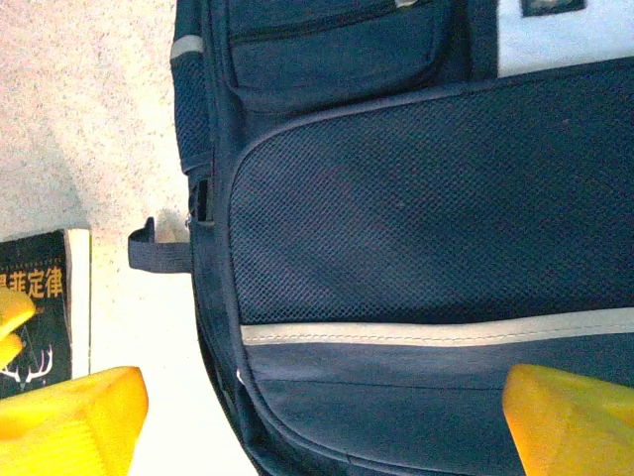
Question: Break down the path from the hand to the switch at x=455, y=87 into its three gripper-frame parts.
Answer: I don't see any switch in this image.

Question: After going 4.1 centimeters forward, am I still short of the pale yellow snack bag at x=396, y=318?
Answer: The camera can't see the pale yellow snack bag from here.

